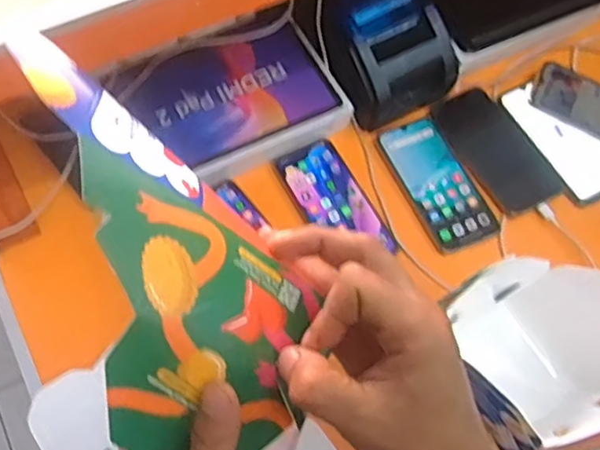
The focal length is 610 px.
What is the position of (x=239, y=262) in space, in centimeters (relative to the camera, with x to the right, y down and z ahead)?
(-2.8, 1.7, 27.5)

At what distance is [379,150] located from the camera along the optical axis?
79.5cm

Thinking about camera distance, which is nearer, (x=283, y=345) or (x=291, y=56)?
(x=283, y=345)

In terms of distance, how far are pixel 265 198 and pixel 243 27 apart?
224 millimetres

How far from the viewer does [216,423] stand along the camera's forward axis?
25.3 centimetres

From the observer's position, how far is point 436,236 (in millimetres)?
751

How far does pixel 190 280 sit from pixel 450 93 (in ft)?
2.11

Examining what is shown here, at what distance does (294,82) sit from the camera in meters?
0.77

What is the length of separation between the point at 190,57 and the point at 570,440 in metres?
0.57

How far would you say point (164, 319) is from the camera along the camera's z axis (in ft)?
0.79

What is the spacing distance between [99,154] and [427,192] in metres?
0.57

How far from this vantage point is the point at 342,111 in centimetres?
76.8

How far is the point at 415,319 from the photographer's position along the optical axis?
0.878 feet

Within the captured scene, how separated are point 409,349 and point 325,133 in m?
0.53

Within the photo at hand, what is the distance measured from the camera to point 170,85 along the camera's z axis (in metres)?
0.73

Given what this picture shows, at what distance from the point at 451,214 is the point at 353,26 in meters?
0.25

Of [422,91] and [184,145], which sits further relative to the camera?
[422,91]

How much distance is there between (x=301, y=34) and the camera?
0.79m

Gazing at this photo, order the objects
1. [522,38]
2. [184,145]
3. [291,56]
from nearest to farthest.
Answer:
[184,145] → [291,56] → [522,38]

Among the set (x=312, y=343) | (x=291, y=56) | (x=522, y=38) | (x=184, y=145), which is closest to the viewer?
(x=312, y=343)

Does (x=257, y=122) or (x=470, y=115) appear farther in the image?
(x=470, y=115)

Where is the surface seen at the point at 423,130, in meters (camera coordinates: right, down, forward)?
(0.148, -0.117, 0.801)

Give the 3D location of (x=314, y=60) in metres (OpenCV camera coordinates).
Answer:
(0.014, -0.205, 0.784)
